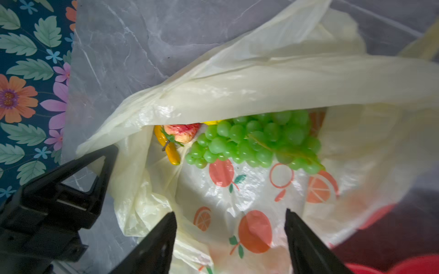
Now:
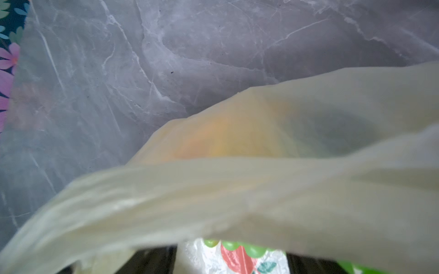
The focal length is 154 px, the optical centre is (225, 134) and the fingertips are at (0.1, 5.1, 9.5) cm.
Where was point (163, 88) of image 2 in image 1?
[163, 70]
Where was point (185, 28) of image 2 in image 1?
[174, 25]
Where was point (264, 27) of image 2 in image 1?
[226, 11]
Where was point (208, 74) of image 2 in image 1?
[192, 53]
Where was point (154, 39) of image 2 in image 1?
[155, 37]
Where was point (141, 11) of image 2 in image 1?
[145, 20]
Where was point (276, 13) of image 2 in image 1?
[233, 1]
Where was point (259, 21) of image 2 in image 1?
[222, 8]
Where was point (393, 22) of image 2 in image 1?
out of view
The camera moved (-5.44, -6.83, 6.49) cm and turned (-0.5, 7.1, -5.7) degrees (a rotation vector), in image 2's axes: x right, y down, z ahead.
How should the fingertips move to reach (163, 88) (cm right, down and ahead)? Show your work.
In image 1: (163, 70)
Lens distortion: small, but non-square pixels can throw off triangulation
Depth ≈ 19.8 cm
Right of the camera ≈ -8.1 cm
Down from the camera ≈ -5.5 cm
From the fingertips = (right, down, depth) - fingertips = (-8.1, -5.5, 19.8) - (0.1, 5.1, 9.5) = (-8.2, -10.6, 10.3) cm
Between the fingers? no
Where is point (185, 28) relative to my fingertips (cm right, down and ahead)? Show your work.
In image 1: (174, 25)
Lens distortion: small
Without the rotation = (174, 25) rotated by (0.5, -7.1, 5.7) degrees = (163, 12)
Parallax in x = 163 - 185 = -22 px
Pixels from centre = 163 - 225 = -62 px
Depth = (focal length × move right - pixels from centre × move ahead) / parallax = (154 × (-5.44) - (-62) × 6.49) / (-22) = (-837.76 - (-402.38)) / (-22) = -435.38 / (-22) = 19.8 cm
Right of the camera ≈ -5.2 cm
Down from the camera ≈ -12.7 cm
From the fingertips = (right, down, depth) - fingertips = (-5.2, -12.7, 19.8) - (0.1, 5.1, 9.5) = (-5.3, -17.8, 10.3) cm
Between the fingers? no
